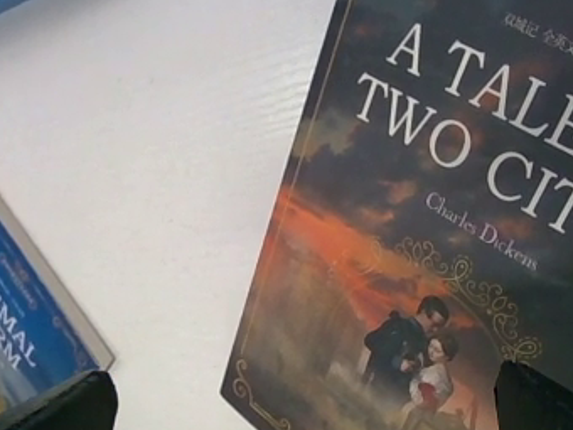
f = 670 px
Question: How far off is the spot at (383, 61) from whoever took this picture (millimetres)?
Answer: ~196 millimetres

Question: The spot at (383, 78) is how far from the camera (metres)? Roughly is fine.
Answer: ~0.20 metres

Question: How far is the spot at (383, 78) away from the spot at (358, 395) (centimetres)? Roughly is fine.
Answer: ~11 centimetres

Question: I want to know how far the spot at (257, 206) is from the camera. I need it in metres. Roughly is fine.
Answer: ~0.26 metres

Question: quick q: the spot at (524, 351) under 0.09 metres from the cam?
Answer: no

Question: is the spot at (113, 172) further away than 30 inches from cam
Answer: no

